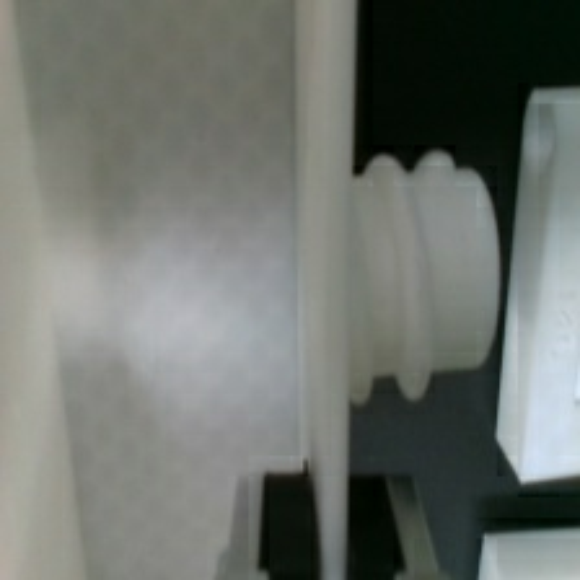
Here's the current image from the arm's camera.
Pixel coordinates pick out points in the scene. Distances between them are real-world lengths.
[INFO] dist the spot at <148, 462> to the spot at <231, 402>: 0.023 m.
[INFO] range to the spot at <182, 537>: 0.112 m.
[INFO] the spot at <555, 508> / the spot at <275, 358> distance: 0.088 m.
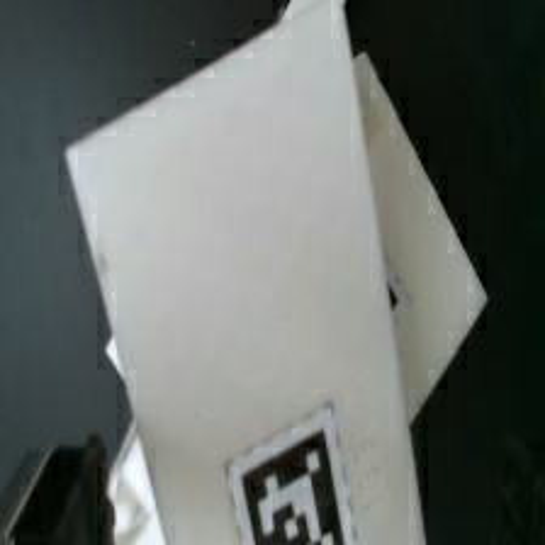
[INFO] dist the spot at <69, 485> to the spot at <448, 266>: 0.103 m.
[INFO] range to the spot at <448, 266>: 0.116 m.
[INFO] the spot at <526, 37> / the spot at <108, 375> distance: 0.297 m.
